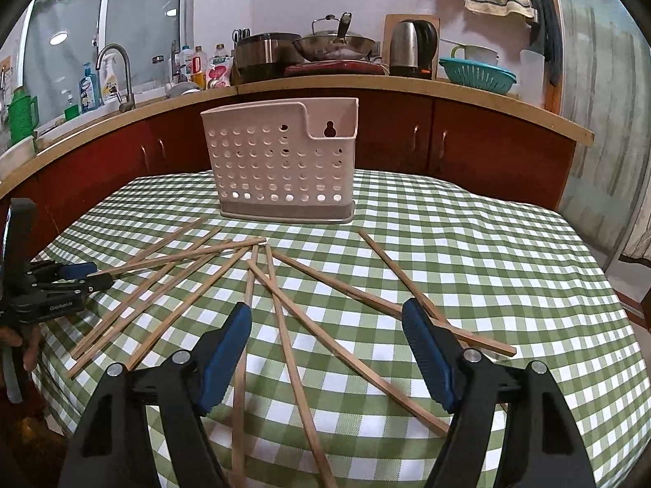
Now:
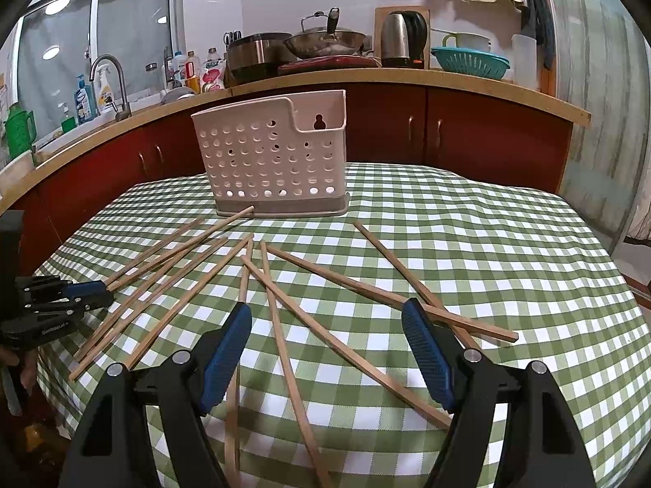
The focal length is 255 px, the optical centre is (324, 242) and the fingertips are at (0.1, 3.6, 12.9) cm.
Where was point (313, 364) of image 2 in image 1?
[320, 373]
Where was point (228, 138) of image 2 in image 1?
[237, 139]
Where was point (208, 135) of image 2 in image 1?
[217, 134]
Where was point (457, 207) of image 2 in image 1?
[460, 221]
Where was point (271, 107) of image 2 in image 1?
[284, 111]
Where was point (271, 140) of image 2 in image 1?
[281, 144]
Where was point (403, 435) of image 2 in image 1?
[406, 443]
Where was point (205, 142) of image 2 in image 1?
[214, 141]
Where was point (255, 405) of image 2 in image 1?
[262, 412]
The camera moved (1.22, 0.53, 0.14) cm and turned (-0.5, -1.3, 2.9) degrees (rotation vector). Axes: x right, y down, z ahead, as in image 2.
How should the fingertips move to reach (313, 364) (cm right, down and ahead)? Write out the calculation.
Same point in image 1: (320, 373)
Lens distortion: small
Without the rotation = (320, 373) rotated by (0.5, 1.3, -2.9) degrees = (332, 370)
Disparity in x = 332 − 313 = 19 px
Pixels from centre = 332 − 324 = 8 px
Depth = (focal length × move right − pixels from centre × move ahead) / disparity = (255 × 1.22 − 8 × 0.14) / 19 = (311.1 − 1.12) / 19 = 309.98 / 19 = 16.3 cm
Right of the camera ≈ -0.8 cm
Down from the camera ≈ 8.6 cm
Offset = (right, down, depth) − fingertips = (-0.8, 8.6, 16.3) − (0.1, 3.6, 12.9) = (-0.9, 5.0, 3.4) cm
Between the fingers? no
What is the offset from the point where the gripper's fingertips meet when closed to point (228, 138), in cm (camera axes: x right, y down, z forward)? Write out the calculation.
Same point in image 1: (237, 139)
Lens distortion: too large to triangulate
Estimated depth ≈ 26.2 cm
Right of the camera ≈ -11.2 cm
Down from the camera ≈ -12.0 cm
Offset = (right, down, depth) − fingertips = (-11.2, -12.0, 26.2) − (0.1, 3.6, 12.9) = (-11.3, -15.6, 13.3) cm
Between the fingers? no
